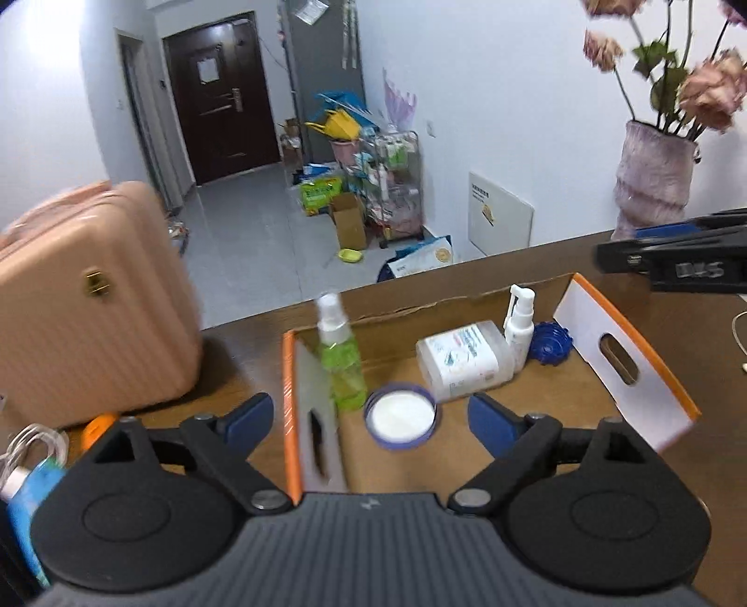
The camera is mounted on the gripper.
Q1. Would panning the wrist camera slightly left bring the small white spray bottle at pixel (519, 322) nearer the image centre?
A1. No

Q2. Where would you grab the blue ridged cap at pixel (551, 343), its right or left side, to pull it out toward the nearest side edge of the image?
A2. Right

